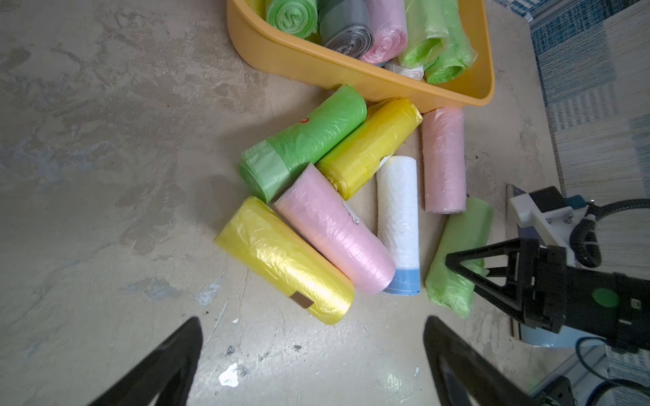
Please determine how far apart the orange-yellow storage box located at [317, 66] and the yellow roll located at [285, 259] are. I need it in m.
0.164 m

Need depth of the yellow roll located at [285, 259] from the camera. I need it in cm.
18.4 cm

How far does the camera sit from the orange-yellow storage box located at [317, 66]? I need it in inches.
8.2 in

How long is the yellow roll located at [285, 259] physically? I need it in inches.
5.0 in

